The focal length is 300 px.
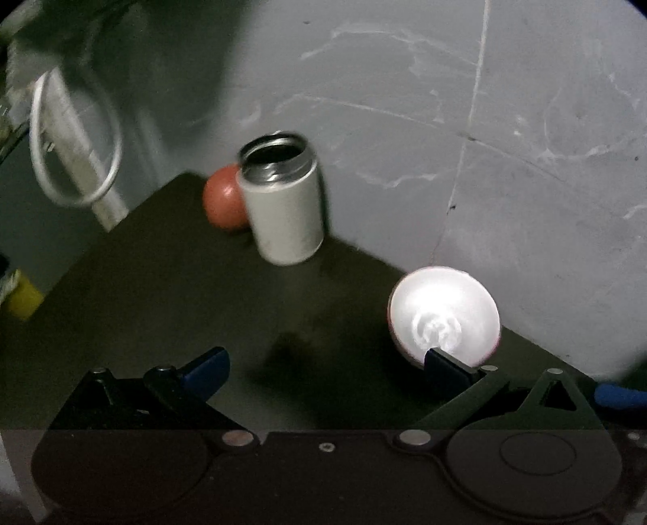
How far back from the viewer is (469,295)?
215 mm

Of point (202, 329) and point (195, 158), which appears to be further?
point (195, 158)

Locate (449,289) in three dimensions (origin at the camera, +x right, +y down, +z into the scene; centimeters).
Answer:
(9.3, 0.9, 22.0)

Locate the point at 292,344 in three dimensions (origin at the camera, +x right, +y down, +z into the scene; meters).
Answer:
(-0.029, 0.054, 0.239)

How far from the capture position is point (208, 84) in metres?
0.256

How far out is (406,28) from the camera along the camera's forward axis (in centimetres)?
12.5

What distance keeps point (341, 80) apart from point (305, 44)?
0.040m

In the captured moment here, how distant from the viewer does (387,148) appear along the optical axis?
202 mm

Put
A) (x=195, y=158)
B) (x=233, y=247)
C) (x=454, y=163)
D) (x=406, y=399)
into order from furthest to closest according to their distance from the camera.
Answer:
1. (x=195, y=158)
2. (x=233, y=247)
3. (x=406, y=399)
4. (x=454, y=163)

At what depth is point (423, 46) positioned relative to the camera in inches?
5.09

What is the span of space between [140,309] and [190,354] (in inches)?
3.30

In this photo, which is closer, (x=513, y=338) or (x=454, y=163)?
(x=454, y=163)

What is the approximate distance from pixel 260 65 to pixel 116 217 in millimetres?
580

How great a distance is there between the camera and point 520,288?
210 millimetres

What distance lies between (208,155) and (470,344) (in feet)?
1.221

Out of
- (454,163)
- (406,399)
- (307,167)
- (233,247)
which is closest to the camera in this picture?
(454,163)

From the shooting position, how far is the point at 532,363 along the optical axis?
20.9cm

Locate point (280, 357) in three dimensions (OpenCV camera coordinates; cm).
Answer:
(-3.8, 6.3, 23.2)

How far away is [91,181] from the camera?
1.579ft

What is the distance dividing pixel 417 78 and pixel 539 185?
0.326 feet

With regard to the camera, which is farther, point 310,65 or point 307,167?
point 307,167

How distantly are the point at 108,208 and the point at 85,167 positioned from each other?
0.406ft

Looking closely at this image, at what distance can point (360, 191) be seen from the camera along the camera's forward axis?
25.3 centimetres
